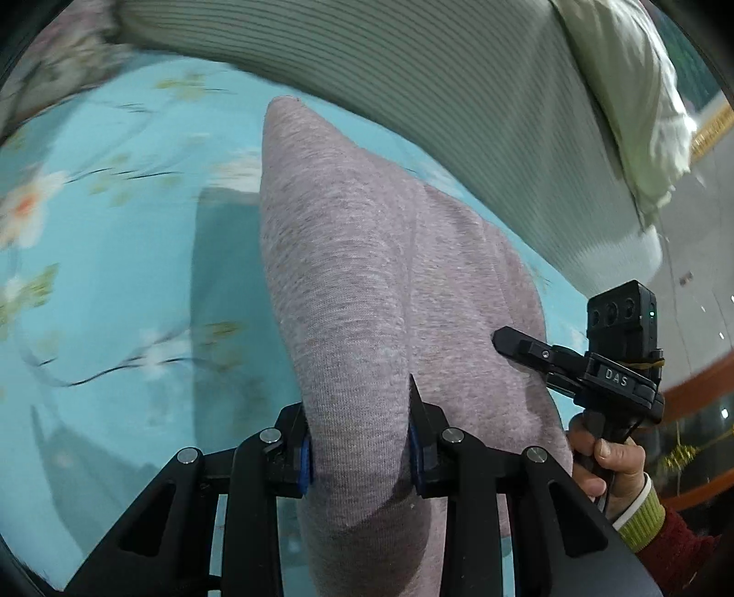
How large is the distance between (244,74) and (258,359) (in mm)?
319

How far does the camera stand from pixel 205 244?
177mm

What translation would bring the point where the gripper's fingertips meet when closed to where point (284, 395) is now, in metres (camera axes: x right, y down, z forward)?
(-0.048, 0.026, 0.041)

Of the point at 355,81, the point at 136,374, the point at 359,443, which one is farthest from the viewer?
the point at 355,81

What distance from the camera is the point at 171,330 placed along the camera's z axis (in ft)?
0.488

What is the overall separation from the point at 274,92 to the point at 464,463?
14.05 inches

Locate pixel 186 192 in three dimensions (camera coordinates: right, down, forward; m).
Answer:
(-0.135, -0.085, 0.176)

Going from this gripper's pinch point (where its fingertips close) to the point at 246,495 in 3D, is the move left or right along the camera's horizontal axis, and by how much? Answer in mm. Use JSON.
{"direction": "left", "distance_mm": 26}

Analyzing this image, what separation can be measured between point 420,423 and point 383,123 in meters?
0.314

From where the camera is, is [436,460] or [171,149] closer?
[436,460]

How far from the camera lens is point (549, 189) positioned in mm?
331

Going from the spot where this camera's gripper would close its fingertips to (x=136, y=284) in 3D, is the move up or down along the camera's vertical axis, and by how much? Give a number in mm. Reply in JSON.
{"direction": "up", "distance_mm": 47}

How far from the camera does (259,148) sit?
21.8cm

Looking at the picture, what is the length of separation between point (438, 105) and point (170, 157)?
10.81 inches

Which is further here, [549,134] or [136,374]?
[549,134]

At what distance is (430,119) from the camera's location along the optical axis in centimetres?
26.3

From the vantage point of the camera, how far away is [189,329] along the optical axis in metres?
0.156

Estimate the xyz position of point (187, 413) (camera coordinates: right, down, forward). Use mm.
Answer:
(-103, 67, 136)

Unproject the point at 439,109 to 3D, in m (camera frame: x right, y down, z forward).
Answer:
(0.089, -0.214, 0.251)

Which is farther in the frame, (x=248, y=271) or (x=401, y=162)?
(x=401, y=162)

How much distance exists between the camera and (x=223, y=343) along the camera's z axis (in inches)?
6.47

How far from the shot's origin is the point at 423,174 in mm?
316

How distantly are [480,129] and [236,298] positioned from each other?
0.315 meters

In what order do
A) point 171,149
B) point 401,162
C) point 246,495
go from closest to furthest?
1. point 246,495
2. point 171,149
3. point 401,162

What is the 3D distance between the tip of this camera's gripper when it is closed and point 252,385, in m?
0.078

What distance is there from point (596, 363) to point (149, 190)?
379 mm

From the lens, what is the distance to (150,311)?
0.144 m
